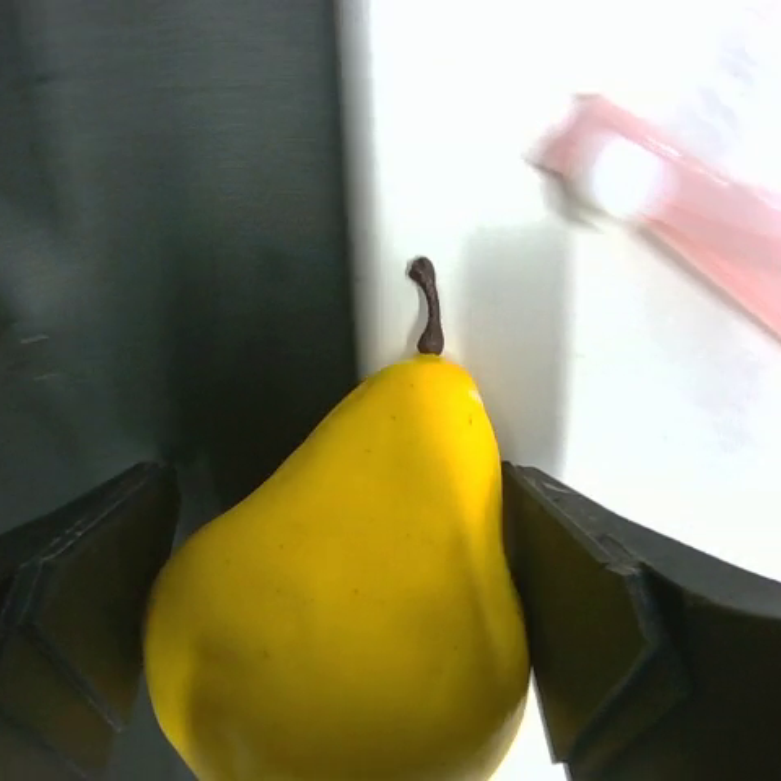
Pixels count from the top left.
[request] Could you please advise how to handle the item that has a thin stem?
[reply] Please hold it gently around its wide body and avoid pulling on the thin stem.
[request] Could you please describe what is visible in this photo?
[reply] A yellow pear with a dark brown stem sits between the dark jaws of a gripper. Behind it, a dark grey area on the left meets a bright white surface on the right. A blurry pink object, with a bright white spot near its end, is at the upper right.
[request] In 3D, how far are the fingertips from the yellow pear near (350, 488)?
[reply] About 0.029 meters straight-line.
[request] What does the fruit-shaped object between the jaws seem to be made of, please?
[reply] Probably smooth plastic or foam, like imitation fruit.
